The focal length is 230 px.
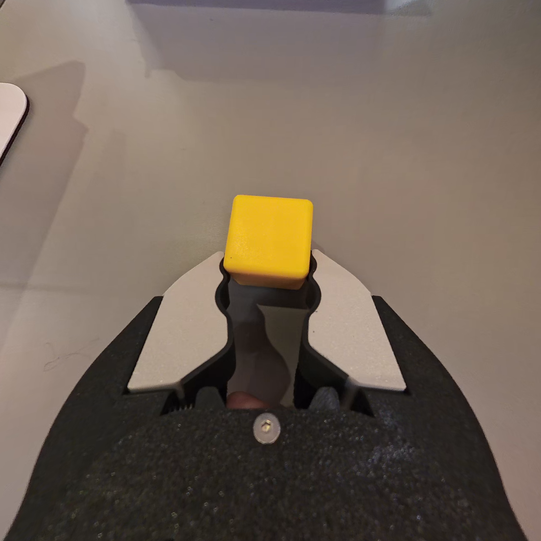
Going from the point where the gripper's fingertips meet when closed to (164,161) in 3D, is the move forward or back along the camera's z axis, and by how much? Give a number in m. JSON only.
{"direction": "forward", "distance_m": 0.033}

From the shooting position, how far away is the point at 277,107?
0.600ft

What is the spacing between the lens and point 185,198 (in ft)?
0.550

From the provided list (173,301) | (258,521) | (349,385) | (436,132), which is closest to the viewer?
(258,521)

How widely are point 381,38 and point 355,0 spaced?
2.05 inches

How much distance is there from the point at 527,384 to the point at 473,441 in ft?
0.410

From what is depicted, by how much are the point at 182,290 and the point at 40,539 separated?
6.8 centimetres

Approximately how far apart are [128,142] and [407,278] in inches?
9.11

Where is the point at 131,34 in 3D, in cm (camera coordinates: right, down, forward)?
(-13.1, -22.2, 21.4)

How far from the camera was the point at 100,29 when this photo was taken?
0.218 meters

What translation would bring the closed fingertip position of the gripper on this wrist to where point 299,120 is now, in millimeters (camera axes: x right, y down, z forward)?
(24, -108, 35)

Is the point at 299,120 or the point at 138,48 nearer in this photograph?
the point at 299,120

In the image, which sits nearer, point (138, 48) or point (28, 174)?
point (28, 174)

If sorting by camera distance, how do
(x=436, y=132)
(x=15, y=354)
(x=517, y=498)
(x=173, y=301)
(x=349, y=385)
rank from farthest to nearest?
(x=436, y=132) → (x=15, y=354) → (x=517, y=498) → (x=173, y=301) → (x=349, y=385)

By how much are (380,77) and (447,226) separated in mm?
135

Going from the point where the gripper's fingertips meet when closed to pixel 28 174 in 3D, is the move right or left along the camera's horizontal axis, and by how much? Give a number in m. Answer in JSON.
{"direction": "left", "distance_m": 0.192}

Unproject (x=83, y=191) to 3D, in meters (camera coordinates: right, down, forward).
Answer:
(-0.143, -0.061, 0.174)

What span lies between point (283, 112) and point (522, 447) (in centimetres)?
25.8

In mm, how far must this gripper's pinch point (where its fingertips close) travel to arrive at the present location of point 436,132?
157

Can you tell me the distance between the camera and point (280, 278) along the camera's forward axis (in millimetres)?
112

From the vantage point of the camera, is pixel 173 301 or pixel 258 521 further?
pixel 173 301

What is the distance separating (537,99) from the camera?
0.170 m

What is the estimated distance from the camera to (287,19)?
0.676 feet

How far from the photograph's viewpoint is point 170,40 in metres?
0.208

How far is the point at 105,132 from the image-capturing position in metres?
0.187

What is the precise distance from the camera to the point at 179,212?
16.5cm

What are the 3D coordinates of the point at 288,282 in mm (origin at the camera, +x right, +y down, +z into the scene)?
(9, 6, 119)
